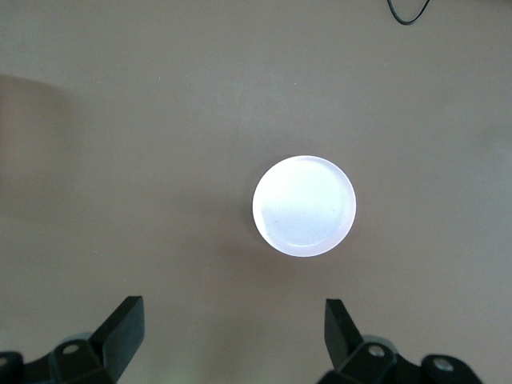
Still short of the white plate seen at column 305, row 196 after the jaws advance 500 mm straight ahead? (Y/N)
Answer: N
In the picture from the camera on the wrist, what's the up/down difference between the white plate and the gripper's direction line? Use a full sentence.
Answer: The gripper's vertical error to the white plate, expressed in its own frame, is 7 mm up.
The white plate is on the left or the right of the end effector? Tell me briefly.
Answer: The white plate lies to the gripper's right.
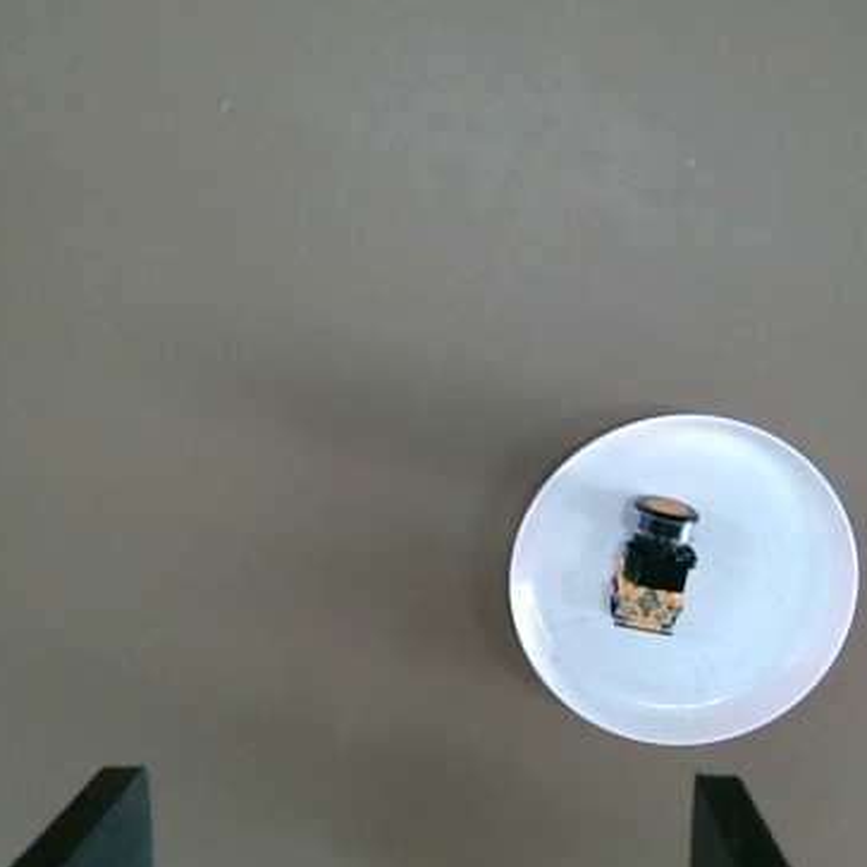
Still short of the white plate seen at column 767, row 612 after the jaws advance 840 mm straight ahead? (Y/N)
Answer: N
The white plate is on the left or the right of the end effector? Tell me briefly.
Answer: The white plate lies to the gripper's right.
